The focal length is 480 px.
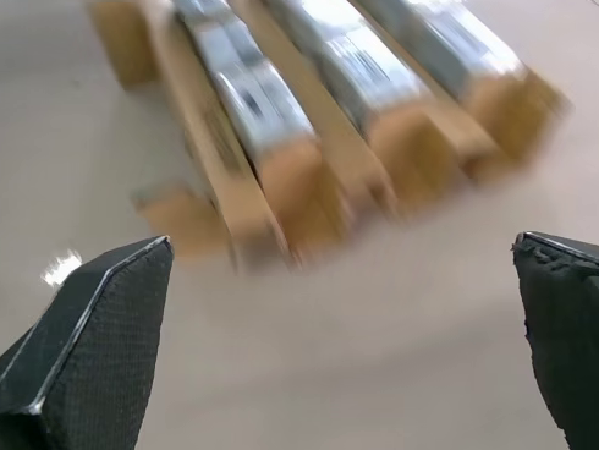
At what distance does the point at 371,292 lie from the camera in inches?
7.06

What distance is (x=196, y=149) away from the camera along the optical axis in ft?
0.634

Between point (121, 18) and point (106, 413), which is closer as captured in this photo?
point (106, 413)

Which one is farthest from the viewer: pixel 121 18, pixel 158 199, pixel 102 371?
pixel 121 18

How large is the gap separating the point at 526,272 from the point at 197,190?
15.9 cm

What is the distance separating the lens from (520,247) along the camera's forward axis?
0.315ft

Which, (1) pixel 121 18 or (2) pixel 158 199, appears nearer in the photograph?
(2) pixel 158 199

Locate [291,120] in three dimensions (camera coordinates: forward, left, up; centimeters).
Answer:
(18.6, 0.3, 4.1)

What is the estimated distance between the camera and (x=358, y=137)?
0.192m

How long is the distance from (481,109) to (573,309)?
0.450 feet

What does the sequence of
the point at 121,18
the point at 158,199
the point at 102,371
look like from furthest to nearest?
1. the point at 121,18
2. the point at 158,199
3. the point at 102,371

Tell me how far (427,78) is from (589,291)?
0.158m

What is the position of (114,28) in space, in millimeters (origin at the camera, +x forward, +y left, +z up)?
(249, 97, 103)

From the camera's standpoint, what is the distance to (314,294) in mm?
181

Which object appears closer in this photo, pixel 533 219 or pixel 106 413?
pixel 106 413

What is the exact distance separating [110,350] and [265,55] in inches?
7.37

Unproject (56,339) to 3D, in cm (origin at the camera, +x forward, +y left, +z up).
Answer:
(6.2, 3.1, -1.5)

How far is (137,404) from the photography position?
0.080 m

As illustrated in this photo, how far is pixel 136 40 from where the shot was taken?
0.848ft

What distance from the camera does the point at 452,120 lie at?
0.193m

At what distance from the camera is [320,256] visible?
0.192 meters

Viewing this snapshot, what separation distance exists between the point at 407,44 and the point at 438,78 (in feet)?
0.092

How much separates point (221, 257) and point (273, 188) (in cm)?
3.5
